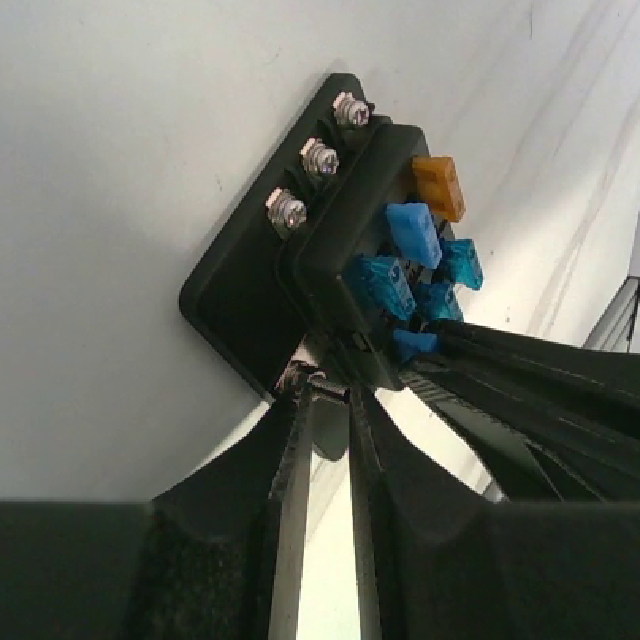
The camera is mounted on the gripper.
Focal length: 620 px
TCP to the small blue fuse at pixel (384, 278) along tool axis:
10 mm
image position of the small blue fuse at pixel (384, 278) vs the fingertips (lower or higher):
higher
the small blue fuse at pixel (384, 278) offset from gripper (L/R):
18 mm right
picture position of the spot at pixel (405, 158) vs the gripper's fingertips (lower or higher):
higher
